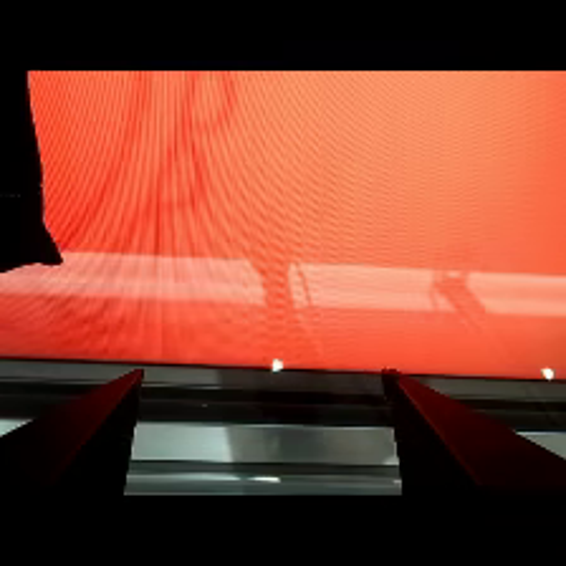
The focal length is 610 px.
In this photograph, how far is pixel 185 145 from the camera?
256 millimetres

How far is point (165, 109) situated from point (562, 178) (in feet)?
0.558

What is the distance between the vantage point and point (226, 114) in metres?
0.251

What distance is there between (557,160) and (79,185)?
8.01 inches

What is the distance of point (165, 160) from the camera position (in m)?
0.258

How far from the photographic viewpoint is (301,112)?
0.251 m

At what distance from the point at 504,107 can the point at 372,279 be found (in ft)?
0.294

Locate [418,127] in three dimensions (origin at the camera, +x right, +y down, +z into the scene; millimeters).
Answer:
(64, -69, 252)

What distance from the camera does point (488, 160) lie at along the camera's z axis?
0.256 meters

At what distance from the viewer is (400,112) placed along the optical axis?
250 mm

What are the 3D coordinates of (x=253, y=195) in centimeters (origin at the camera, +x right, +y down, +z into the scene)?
(-0.4, -4.2, 26.3)

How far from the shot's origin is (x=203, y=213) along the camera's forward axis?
266mm

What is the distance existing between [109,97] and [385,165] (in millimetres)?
118

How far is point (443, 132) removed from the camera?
252 millimetres

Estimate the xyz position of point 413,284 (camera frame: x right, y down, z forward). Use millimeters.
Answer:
(68, -4, 277)

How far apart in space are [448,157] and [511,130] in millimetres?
27

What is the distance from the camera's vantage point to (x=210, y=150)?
25.6 centimetres

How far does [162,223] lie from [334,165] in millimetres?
79
